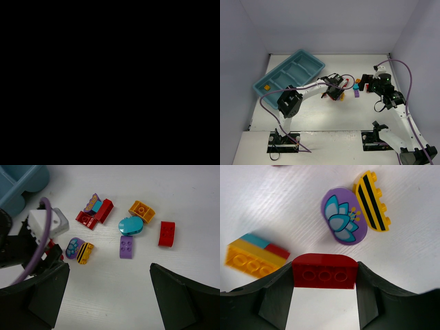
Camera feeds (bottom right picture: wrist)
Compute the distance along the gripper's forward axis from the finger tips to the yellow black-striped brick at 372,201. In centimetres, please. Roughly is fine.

4 cm more.

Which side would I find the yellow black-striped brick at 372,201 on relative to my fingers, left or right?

Should be right.

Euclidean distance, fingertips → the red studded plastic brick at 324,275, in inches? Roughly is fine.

Approximately 1 in.

